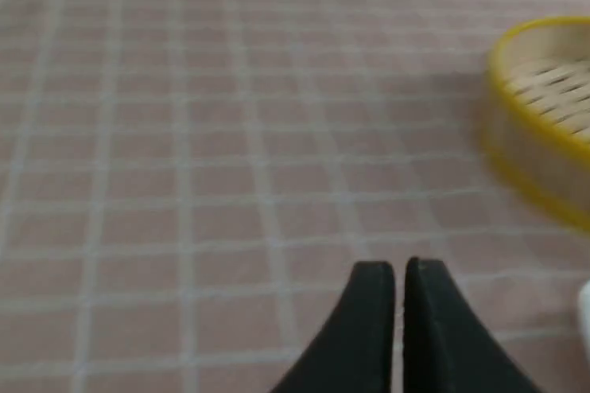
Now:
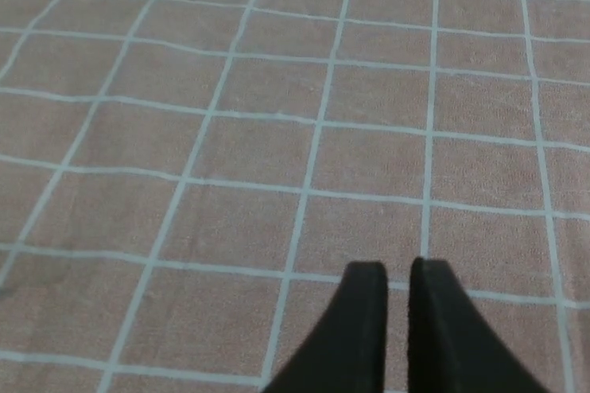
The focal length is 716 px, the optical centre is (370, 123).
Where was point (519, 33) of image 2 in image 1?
[269, 242]
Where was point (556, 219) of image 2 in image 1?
out of view
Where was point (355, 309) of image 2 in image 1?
on the gripper
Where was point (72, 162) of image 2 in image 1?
out of view
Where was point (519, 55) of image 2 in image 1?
[269, 266]
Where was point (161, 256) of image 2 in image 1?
out of view
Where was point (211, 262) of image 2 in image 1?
out of view
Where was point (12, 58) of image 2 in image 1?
out of view
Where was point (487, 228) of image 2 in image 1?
out of view
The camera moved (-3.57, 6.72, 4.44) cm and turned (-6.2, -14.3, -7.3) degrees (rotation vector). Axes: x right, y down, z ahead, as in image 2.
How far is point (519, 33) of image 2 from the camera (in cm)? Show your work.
Match in image 1: (269, 242)
Lens distortion: small
Corrected for the turn = (269, 242) rotated by (6.2, 14.3, 7.3) degrees = (439, 161)
Disparity in y = 161 - 33 = 128 px
Pixels from centre = 161 - 123 = 38 px
Depth = (focal length * move down - pixels from centre * move ahead) / disparity = (716 * 6.72 - 38 * 4.44) / 128 = (4811.52 - 168.72) / 128 = 4642.8 / 128 = 36.3 cm
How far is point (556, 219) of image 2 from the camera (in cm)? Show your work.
Match in image 1: out of view, so can't triangulate
Depth ≈ 28.3 cm
